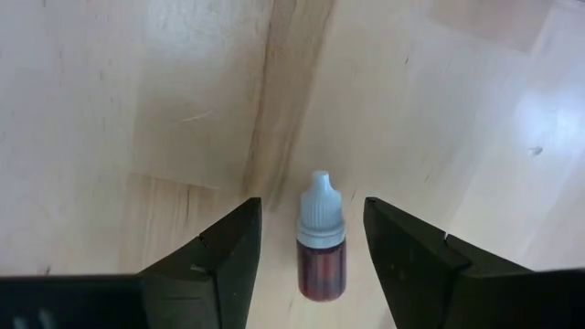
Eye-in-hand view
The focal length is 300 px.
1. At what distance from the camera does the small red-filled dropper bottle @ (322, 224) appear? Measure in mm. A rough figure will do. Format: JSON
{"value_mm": 104}
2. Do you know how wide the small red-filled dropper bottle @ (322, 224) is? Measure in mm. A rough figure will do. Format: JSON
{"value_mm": 17}
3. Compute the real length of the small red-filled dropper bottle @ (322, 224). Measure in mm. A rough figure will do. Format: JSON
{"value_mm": 48}
